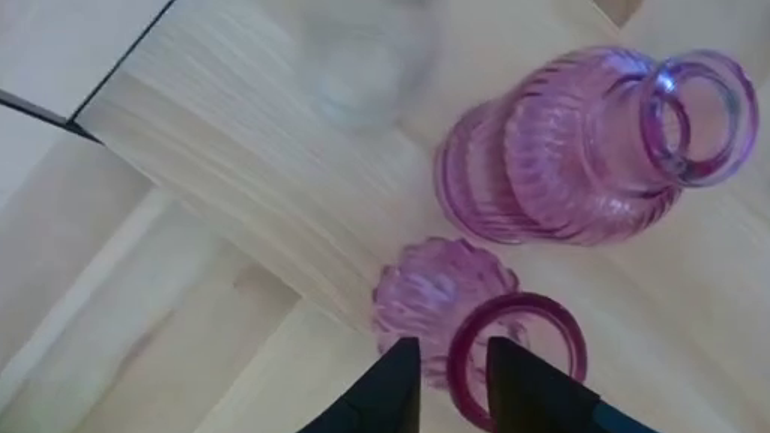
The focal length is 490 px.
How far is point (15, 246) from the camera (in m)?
0.237
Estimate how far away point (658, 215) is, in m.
0.140
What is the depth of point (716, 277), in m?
0.258
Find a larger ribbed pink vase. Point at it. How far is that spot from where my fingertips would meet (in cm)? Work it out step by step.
Where the fingertips would meet: pixel (450, 356), depth ≈ 11.0 cm
Larger ribbed pink vase: pixel (580, 147), depth ≈ 12.6 cm
Ahead = object depth - fingertip depth = 12.6 - 11.0 = 1.6 cm
Right of the fingertips ≈ 3.5 cm
Down from the fingertips ≈ -5.1 cm
Distance = √(ahead² + right² + down²) = √(1.6² + 3.5² + (-5.1)²) = 6.4 cm
